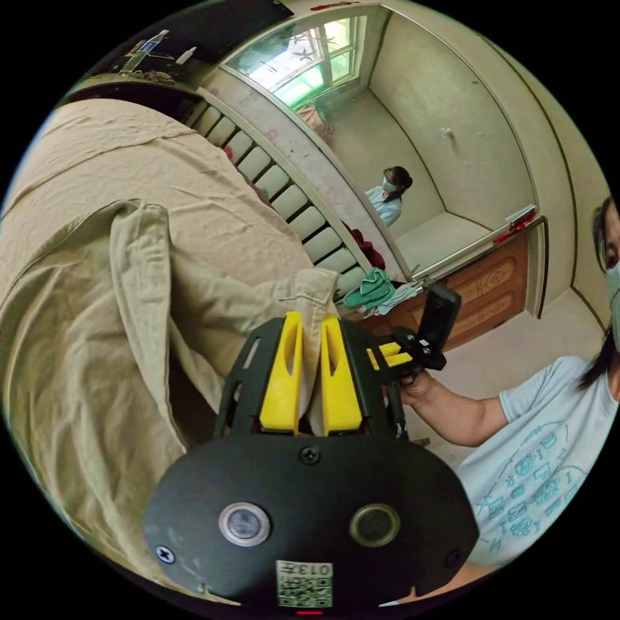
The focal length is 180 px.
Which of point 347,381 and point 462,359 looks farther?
point 462,359

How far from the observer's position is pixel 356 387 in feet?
0.246

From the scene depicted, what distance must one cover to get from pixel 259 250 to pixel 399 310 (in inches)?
42.14

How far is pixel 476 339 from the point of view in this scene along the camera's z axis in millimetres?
1196

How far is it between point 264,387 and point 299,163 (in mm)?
994

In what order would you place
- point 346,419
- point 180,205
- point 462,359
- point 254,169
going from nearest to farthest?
point 346,419, point 180,205, point 254,169, point 462,359

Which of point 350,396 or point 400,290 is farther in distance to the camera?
point 400,290

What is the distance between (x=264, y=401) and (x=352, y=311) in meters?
1.006

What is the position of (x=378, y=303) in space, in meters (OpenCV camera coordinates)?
(0.351, -0.061, 0.948)

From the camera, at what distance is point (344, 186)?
744 mm

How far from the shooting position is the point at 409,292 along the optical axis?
35.43 inches

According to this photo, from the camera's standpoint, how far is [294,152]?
0.671 meters

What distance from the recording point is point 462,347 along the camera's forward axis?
1.235 metres

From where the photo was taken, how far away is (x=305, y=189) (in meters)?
0.728

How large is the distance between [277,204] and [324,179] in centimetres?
26.2

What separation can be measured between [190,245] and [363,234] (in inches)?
33.18

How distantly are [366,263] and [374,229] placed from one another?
7.34 inches

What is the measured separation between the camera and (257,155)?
25.62 inches

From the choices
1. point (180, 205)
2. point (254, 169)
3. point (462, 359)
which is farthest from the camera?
point (462, 359)

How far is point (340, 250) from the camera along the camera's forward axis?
886 millimetres

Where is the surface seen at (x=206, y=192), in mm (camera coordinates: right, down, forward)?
(-213, -246, 280)

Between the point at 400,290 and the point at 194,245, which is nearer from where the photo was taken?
the point at 194,245

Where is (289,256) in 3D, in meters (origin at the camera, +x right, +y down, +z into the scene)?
(-0.060, -0.142, 0.433)
